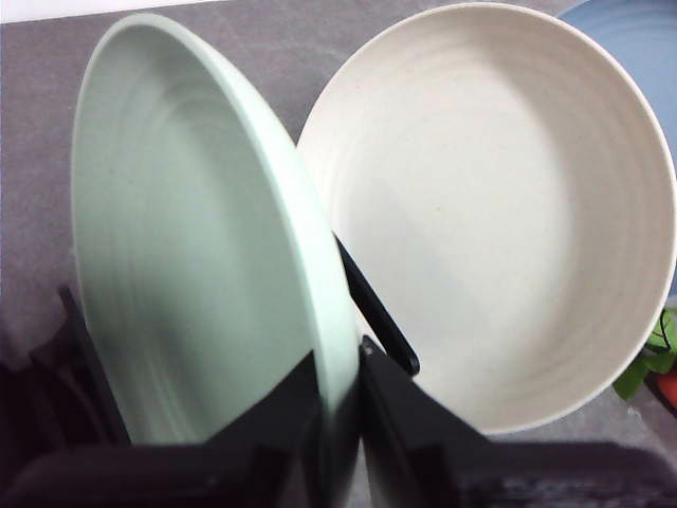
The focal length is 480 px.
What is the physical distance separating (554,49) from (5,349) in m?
0.307

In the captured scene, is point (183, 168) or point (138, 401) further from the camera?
point (138, 401)

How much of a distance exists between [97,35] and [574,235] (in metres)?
0.405

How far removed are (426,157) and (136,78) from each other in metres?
0.139

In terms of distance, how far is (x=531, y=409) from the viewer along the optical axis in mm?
205

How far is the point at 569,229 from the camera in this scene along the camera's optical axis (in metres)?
0.200

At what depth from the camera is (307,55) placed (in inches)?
17.76

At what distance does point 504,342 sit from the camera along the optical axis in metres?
0.218

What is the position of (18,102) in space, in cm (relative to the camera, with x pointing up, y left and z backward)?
(11.1, 23.8, -34.9)

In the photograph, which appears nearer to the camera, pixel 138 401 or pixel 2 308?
pixel 138 401

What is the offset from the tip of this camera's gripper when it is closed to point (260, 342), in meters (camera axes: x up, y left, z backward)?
(-0.004, 0.030, -0.035)

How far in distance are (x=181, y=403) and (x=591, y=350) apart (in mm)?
173

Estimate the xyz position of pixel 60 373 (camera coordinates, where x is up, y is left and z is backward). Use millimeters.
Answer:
(-62, 149, -253)

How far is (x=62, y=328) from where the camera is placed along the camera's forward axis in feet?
0.869

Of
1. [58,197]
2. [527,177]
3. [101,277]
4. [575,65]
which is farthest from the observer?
[58,197]

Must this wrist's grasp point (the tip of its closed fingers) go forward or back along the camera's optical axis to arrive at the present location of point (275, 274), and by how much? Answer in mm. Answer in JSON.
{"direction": "forward", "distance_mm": 23}

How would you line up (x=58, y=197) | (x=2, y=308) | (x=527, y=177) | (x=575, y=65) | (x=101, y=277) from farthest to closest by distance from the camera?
(x=58, y=197) → (x=2, y=308) → (x=101, y=277) → (x=527, y=177) → (x=575, y=65)

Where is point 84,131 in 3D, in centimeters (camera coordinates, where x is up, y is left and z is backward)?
(5.2, 11.0, -20.3)

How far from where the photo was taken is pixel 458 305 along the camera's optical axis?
0.237 m

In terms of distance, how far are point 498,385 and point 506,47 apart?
0.147 meters

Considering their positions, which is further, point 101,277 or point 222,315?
point 101,277

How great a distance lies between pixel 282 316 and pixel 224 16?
0.402m

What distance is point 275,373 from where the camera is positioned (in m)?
0.162

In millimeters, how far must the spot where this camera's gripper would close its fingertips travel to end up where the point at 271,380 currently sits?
44

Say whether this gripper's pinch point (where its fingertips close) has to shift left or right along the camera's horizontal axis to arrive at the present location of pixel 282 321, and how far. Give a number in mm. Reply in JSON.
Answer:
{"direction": "left", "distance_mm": 21}

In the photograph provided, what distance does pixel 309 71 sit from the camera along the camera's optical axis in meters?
0.440

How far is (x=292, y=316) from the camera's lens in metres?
0.152
